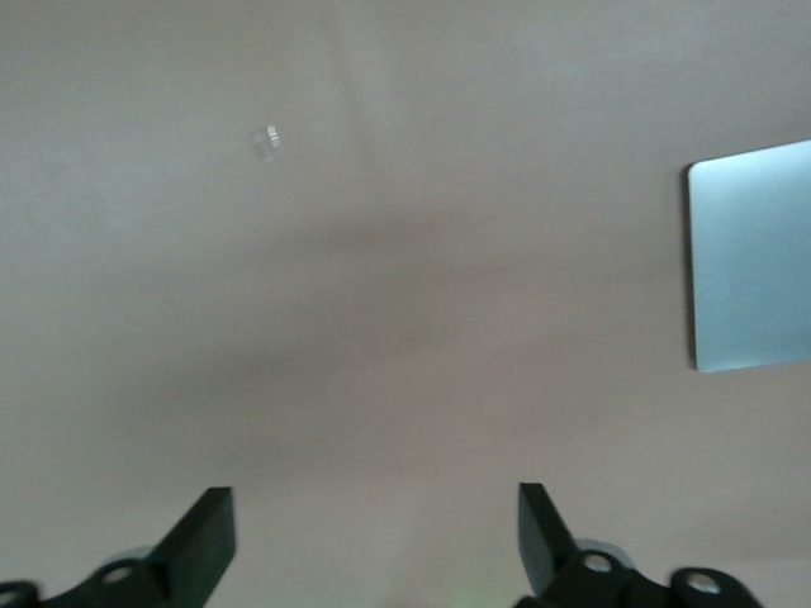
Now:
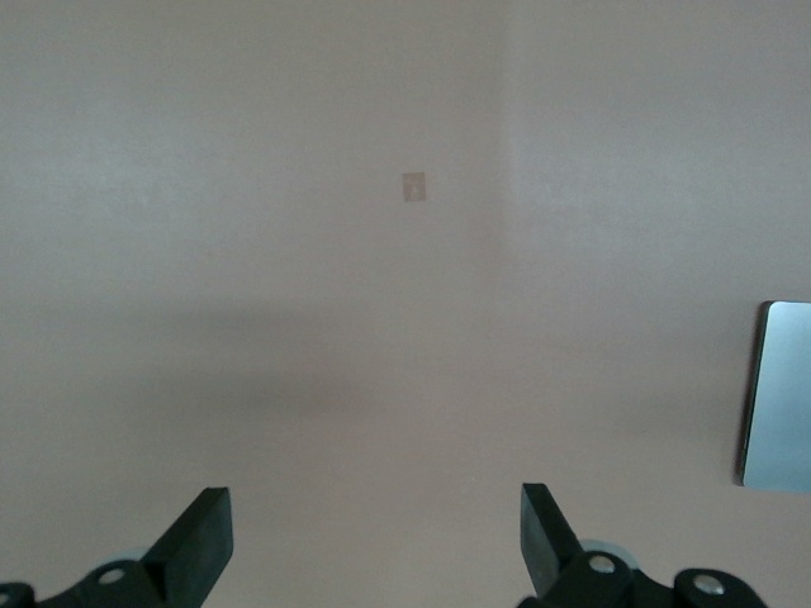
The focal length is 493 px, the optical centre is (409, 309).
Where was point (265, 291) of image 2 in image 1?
[164, 287]
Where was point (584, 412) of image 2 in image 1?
[509, 331]
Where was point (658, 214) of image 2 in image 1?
[536, 97]
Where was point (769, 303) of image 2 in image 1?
[690, 166]
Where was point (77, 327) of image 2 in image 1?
[20, 358]
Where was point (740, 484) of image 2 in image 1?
[694, 368]
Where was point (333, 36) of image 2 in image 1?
out of view
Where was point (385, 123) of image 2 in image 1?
[213, 81]
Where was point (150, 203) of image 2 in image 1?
[29, 229]
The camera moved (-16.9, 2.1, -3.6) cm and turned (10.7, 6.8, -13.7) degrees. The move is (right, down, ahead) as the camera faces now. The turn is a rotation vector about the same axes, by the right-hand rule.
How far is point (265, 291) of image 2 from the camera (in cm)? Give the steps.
Same point in image 1: (164, 287)
Lens distortion: small
With the camera's turn undone = (164, 287) rotated by (-10.7, -6.8, 13.7) degrees = (89, 311)
Parallax in x = 89 - 265 = -176 px
Pixels from centre = 89 - 409 = -320 px
Depth = (focal length * move right - pixels from centre * move ahead) / parallax = (493 * (-16.9) - (-320) * (-3.6)) / (-176) = (-8331.7 - 1152) / (-176) = -9483.7 / (-176) = 53.9 cm
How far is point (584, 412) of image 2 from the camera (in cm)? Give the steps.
Same point in image 1: (509, 331)
Lens distortion: small
With the camera's turn undone = (509, 331) rotated by (-10.7, -6.8, 13.7) degrees = (432, 440)
Parallax in x = 432 - 584 = -152 px
Pixels from centre = 432 - 409 = 23 px
Depth = (focal length * move right - pixels from centre * move ahead) / parallax = (493 * (-16.9) - 23 * (-3.6)) / (-152) = (-8331.7 - (-82.8)) / (-152) = -8248.9 / (-152) = 54.3 cm
